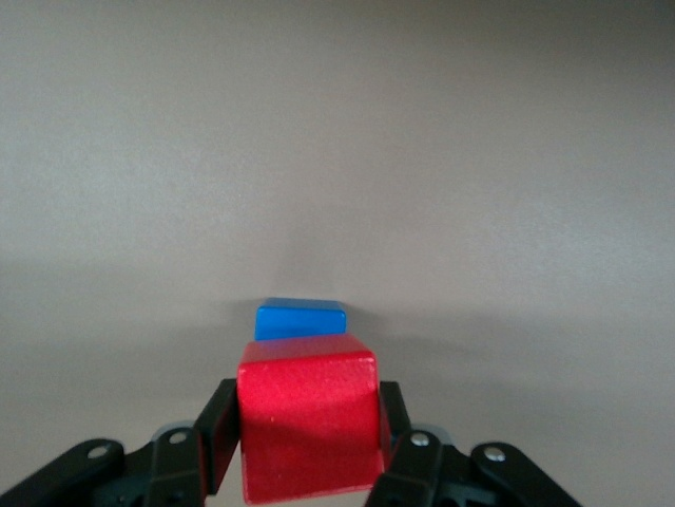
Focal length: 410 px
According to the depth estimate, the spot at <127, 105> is 26.4 centimeters from the camera.
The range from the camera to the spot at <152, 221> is 26.6 centimeters.
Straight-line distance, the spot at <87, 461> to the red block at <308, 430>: 6.8 centimeters.
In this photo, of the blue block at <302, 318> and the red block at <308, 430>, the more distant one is the blue block.
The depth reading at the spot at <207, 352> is 26.8 centimeters.
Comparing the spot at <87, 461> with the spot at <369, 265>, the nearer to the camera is the spot at <87, 461>.
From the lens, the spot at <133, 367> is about 26.6 centimeters away.
